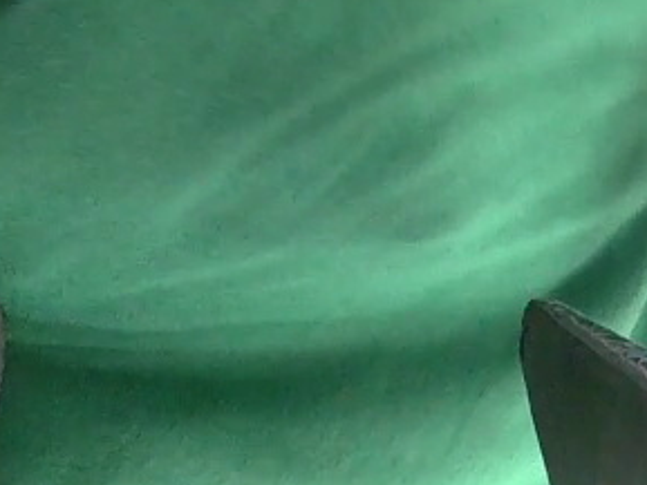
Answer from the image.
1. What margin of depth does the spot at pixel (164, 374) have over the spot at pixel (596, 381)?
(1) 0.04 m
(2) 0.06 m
(1) 0.04 m
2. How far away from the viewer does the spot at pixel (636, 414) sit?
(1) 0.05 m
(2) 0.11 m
(2) 0.11 m
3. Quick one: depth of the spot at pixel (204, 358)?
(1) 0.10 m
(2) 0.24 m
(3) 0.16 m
(3) 0.16 m
